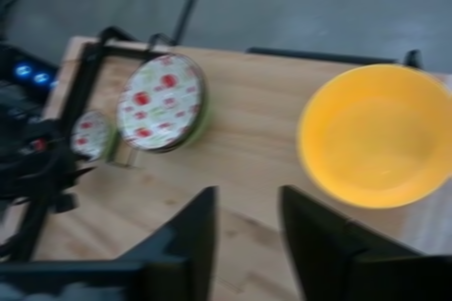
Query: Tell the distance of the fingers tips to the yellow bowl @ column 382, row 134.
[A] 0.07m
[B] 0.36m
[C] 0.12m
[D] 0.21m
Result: D
